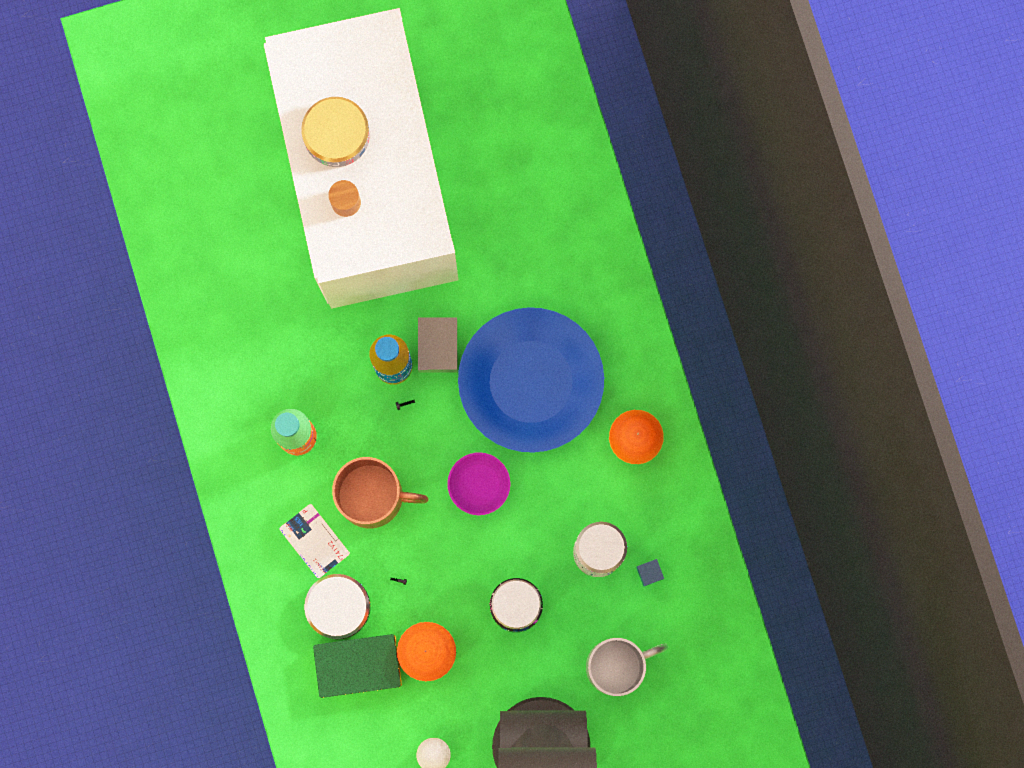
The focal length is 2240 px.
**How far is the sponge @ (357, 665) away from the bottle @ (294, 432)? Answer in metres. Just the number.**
0.33

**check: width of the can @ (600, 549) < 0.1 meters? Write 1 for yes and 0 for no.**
1

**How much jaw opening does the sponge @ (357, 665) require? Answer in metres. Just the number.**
0.07

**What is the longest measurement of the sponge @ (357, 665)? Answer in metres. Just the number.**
0.11

